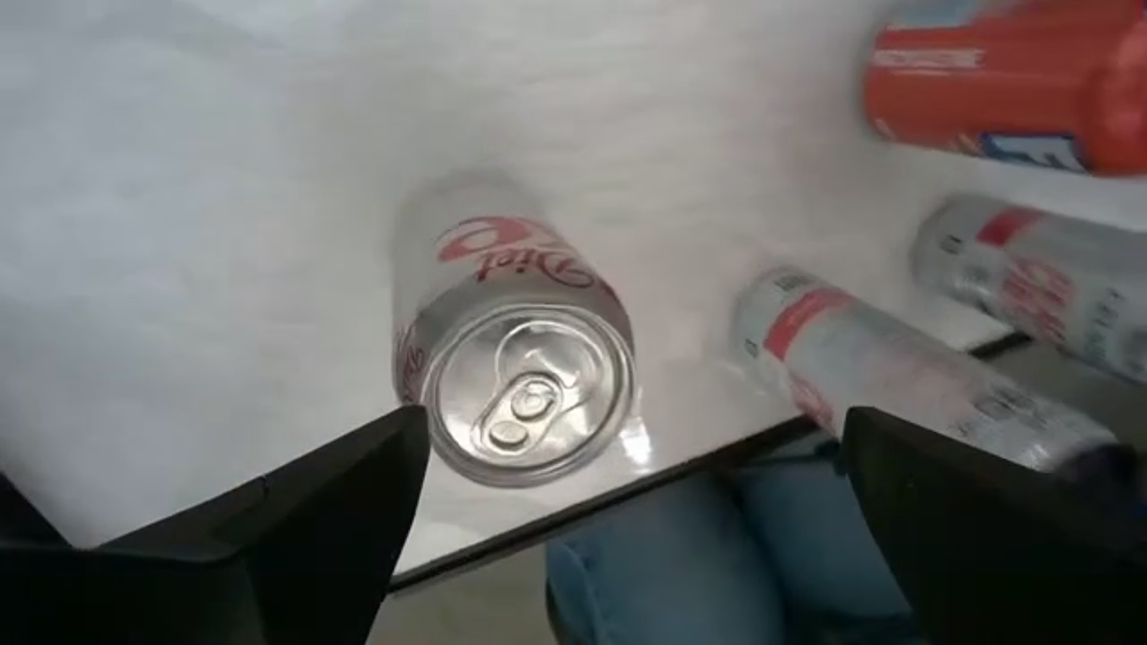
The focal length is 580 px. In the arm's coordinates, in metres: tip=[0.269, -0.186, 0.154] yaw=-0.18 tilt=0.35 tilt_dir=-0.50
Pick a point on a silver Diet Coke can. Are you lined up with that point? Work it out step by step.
Silver Diet Coke can: at (520, 387)
Going straight down, the gripper lands at: (579, 357)
Offset right in the image ≈ -0.014 m
Offset up in the image ≈ -0.006 m
Image right, in the arm's axes = (cos(yaw), sin(yaw)) = (cos(-0.18), sin(-0.18)) = (0.984, -0.179)
Image up, in the arm's axes = (-sin(yaw), cos(yaw)) = (0.179, 0.984)
Move = offset right · image right + offset up · image up = -0.014 · (0.984, -0.179) + (-0.006) · (0.179, 0.984) = (-0.015, -0.003) m
New position = tip + move = (0.269, -0.186) + (-0.015, -0.003) = (0.254, -0.189) m
Distance to move = √((-0.015)² + (-0.003)²) = 0.015 m
Lined up (within 0.02 m)? 0.015 < 0.02, so yes
